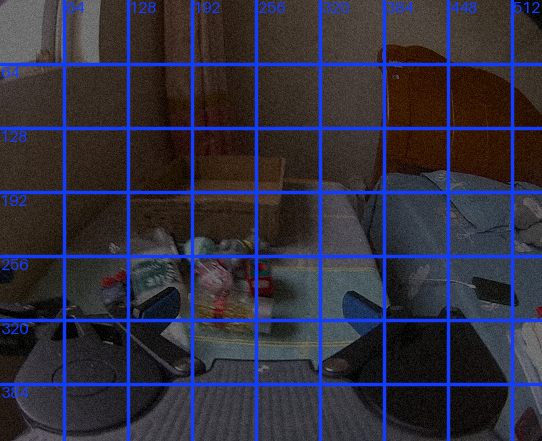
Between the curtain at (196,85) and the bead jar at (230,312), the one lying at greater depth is the curtain.
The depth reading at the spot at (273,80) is 1008 mm.
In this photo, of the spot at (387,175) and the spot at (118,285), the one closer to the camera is the spot at (118,285).
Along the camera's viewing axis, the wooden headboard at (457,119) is 822 mm out.
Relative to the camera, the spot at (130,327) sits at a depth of 71 mm.
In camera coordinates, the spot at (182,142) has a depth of 892 mm.
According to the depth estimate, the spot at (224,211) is 367 mm from the camera.
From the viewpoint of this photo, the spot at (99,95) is 473 mm away.
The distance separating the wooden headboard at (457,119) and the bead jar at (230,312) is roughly 1264 mm.
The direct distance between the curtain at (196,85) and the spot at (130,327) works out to 870 mm.
